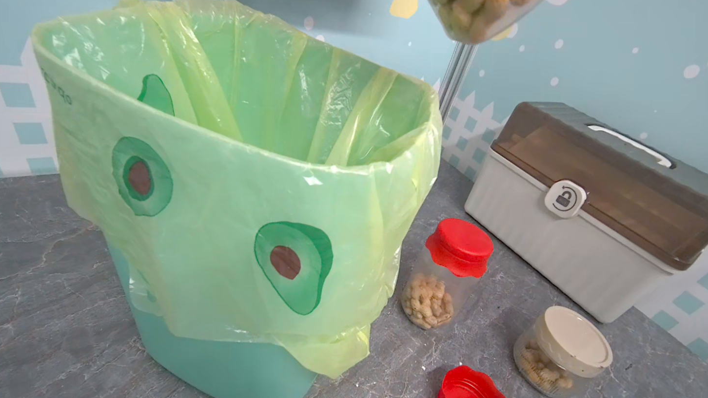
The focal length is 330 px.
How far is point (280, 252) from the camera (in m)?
0.149
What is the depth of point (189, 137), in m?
0.127
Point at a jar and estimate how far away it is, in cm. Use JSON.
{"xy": [563, 352], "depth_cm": 36.5}
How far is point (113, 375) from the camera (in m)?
0.301
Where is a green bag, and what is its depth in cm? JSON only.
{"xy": [247, 151], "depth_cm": 12.5}
